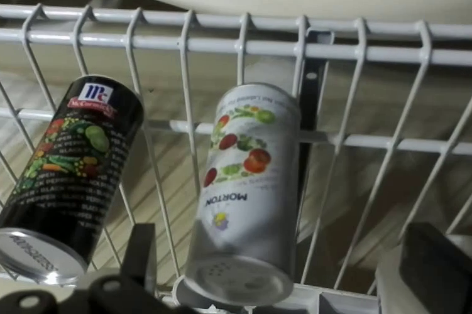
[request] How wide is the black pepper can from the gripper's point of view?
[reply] 38 mm
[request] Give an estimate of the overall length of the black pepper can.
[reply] That's around 97 mm.
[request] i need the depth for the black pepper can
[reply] About 185 mm.
